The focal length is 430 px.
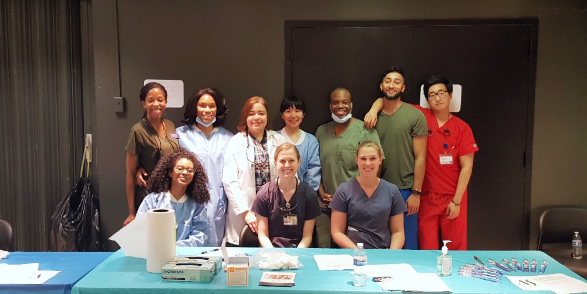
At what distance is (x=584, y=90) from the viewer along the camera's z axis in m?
3.56

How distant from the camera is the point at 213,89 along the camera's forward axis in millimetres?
3383

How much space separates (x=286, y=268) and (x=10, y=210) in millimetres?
3037

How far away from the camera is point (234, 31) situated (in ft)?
11.9

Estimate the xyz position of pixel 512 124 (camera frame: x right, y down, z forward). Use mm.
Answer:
(1828, -184, 3582)

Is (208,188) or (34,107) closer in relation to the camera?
(208,188)

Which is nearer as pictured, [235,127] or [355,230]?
[355,230]

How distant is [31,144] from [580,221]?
466cm

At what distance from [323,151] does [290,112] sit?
0.39 m

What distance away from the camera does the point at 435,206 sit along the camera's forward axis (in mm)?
3340

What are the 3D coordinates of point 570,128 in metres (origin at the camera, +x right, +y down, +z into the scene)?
(2.32, -0.15, 3.59)

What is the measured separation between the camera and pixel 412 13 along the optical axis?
11.7 feet

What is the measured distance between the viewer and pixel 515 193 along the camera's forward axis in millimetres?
3623

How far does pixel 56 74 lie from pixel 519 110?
13.2 feet

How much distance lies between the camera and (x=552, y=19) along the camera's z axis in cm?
353

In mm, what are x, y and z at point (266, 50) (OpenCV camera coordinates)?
(-231, -814, 3633)

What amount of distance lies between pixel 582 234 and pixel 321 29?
2662 mm

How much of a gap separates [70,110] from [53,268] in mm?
2224

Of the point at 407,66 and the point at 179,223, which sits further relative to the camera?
the point at 407,66

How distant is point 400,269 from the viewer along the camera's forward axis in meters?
2.02

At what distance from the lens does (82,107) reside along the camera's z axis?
3.96 m
